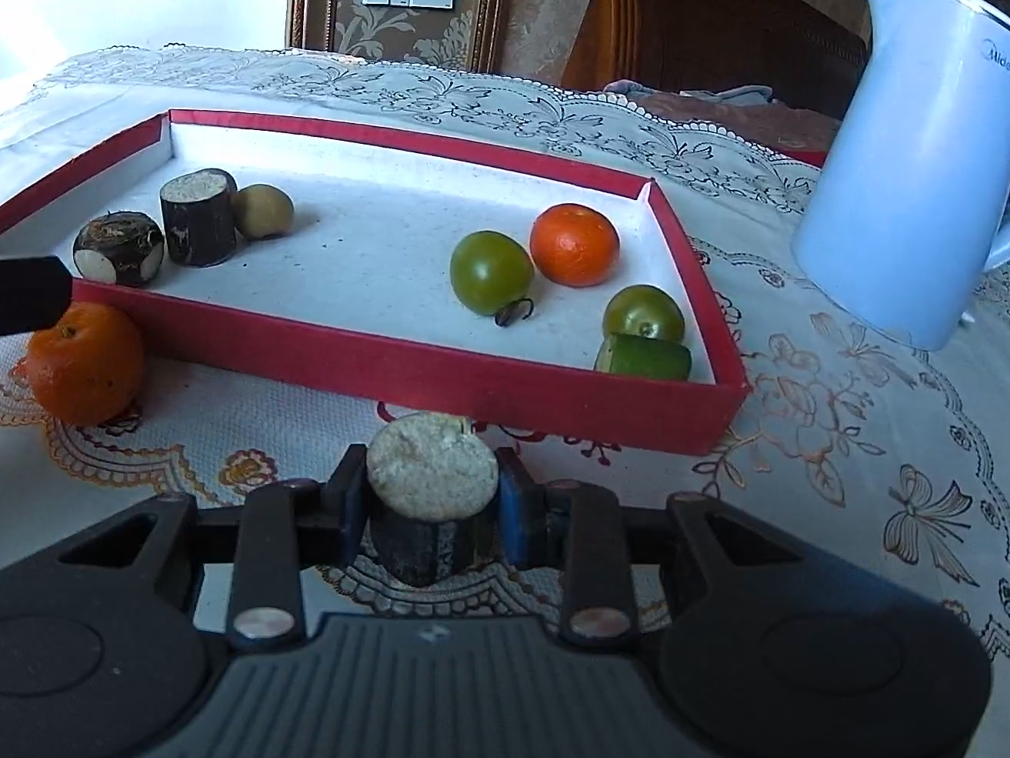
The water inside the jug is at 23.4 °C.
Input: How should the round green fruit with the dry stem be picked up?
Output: Gently, without squeezing it hard
Input: Which one is deeper in the image, the brownish round fruit at column 264, row 211 or the tablecloth at column 835, row 447?
Output: the brownish round fruit
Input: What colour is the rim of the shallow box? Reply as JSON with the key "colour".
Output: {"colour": "red"}
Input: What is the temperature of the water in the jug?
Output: The water in the jug is at 23.4 °C.
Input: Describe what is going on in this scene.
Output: A gripper is holding a dark-skinned, pale-fleshed vegetable piece in front of a shallow open box. Several fruits and vegetable pieces sit inside the box, and another fruit lies on the patterned cloth beside it. A large jug stands to the right.
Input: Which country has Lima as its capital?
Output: Peru
